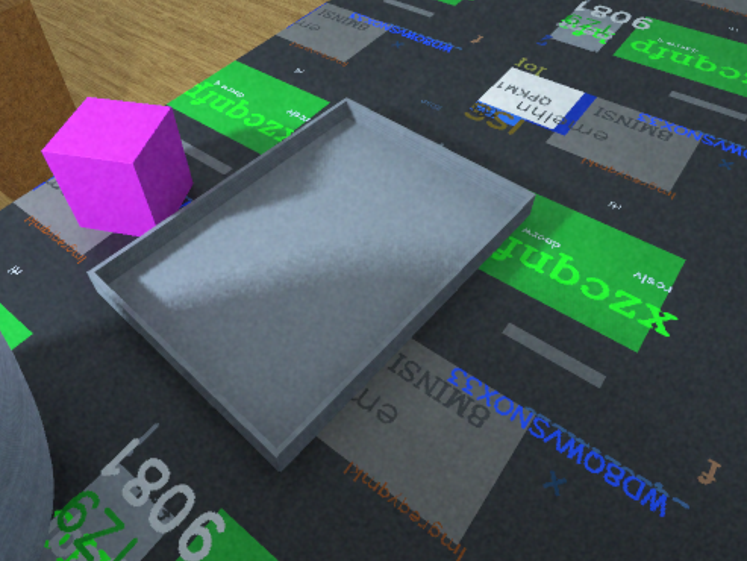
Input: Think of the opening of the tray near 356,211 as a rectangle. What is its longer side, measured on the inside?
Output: 22.3 cm.
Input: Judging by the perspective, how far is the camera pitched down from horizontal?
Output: 52°.
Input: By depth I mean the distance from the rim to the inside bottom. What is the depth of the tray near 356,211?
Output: 1.6 cm.
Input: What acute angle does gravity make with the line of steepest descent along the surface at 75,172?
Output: 0°.
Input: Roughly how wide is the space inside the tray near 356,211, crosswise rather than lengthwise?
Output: 15.7 cm.
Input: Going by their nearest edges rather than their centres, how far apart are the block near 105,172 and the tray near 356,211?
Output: 0.5 cm.
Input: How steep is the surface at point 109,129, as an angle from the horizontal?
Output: 0°.
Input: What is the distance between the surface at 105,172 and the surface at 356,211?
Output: 16.0 cm.
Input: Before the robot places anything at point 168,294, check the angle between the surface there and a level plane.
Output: 0°.
